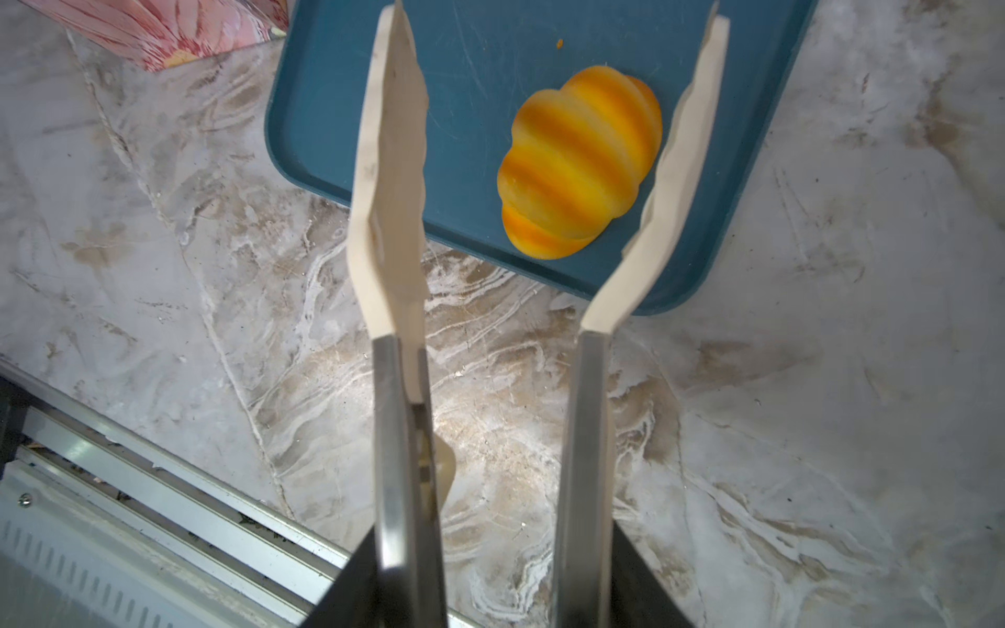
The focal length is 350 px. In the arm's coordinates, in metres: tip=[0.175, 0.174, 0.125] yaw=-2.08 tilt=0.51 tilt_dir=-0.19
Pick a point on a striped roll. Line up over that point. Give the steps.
Striped roll: at (578, 162)
Spot straight below the gripper: (530, 408)
Error right in the picture ≈ 0.024 m
Error up in the picture ≈ 0.111 m
Picture right, in the arm's axes = (cos(yaw), sin(yaw)) = (cos(-2.08), sin(-2.08)) = (-0.487, -0.873)
Picture up, in the arm's axes = (-sin(yaw), cos(yaw)) = (0.873, -0.487)
Move = error right × picture right + error up × picture up = 0.024 × (-0.487, -0.873) + 0.111 × (0.873, -0.487) = (0.085, -0.075) m
Target = tip + move = (0.175, 0.174) + (0.085, -0.075) = (0.260, 0.099) m
Distance to move = √(0.085² + (-0.075)²) = 0.113 m
Lined up to begin with (within 0.02 m)? 0.113 ≥ 0.02, so no
